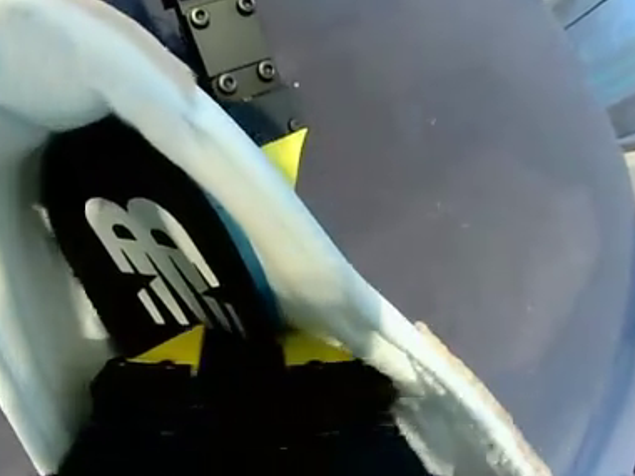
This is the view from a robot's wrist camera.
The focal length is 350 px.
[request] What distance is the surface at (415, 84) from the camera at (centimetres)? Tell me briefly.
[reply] Estimated at 17.6 centimetres.
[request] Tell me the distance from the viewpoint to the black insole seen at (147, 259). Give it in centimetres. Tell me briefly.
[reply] Depth: 9.3 centimetres.
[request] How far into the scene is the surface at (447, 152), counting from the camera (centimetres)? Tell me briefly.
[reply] The surface at (447, 152) sits about 17.8 centimetres away.
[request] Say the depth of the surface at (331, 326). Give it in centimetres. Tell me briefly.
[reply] About 8.7 centimetres from the camera.
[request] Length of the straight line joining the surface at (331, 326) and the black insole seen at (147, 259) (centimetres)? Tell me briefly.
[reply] roughly 5.5 centimetres
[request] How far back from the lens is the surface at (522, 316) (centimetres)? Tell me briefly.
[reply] Around 19.2 centimetres.
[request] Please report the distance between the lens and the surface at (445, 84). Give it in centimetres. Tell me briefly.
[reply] I'd say 18.3 centimetres.
